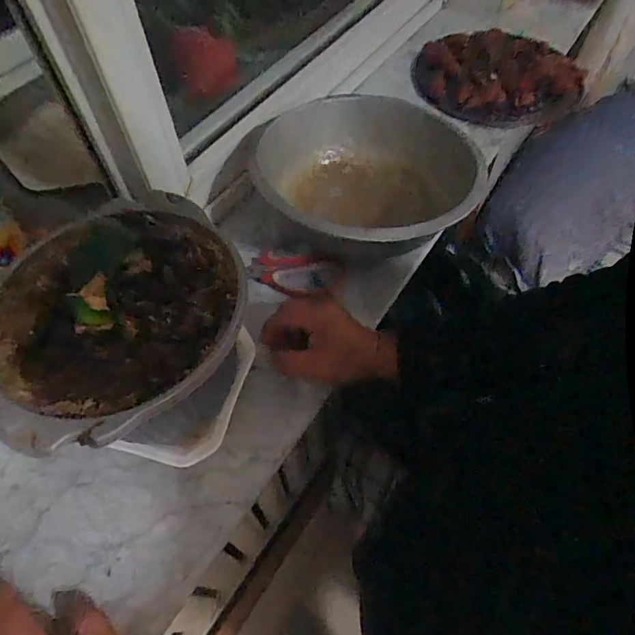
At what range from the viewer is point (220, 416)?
1.448ft

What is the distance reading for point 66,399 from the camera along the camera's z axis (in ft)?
1.103

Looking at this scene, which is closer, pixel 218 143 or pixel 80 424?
pixel 80 424

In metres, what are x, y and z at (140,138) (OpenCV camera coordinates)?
(-0.193, -0.195, 0.516)

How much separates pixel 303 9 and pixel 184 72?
302 millimetres

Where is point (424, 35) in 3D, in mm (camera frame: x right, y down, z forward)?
(211, -558, 934)

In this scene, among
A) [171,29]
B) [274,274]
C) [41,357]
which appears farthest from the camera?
[171,29]

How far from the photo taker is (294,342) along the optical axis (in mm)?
460

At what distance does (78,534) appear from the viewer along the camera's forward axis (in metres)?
0.423

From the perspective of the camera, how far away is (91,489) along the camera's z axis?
44.4cm

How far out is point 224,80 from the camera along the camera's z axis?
78.7cm

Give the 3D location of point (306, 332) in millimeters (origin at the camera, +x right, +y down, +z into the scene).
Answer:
(-11, 14, 459)

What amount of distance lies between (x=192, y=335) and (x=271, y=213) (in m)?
0.304

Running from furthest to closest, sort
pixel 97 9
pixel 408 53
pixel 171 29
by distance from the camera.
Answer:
pixel 408 53
pixel 171 29
pixel 97 9

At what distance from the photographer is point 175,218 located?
418 millimetres

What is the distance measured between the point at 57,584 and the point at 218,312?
26.9cm

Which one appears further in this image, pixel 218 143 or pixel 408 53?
pixel 408 53

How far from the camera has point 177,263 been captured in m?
0.402

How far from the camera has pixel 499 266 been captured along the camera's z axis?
1035 mm

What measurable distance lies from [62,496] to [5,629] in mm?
125

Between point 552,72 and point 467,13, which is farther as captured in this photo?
point 467,13

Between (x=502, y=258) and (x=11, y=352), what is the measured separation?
3.036 ft

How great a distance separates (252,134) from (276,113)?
5.6cm
